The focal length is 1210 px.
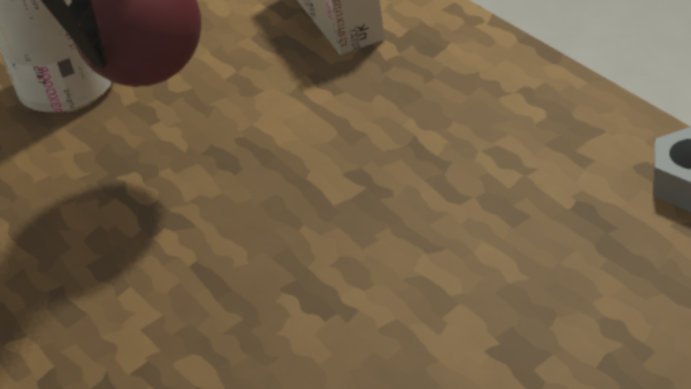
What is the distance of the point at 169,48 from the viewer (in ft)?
1.991

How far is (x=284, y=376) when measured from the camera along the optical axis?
1.860 feet

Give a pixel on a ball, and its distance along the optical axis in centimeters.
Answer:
[143, 21], 59.6 centimeters

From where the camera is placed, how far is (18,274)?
64.2 cm

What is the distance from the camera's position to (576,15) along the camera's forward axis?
206.1 cm
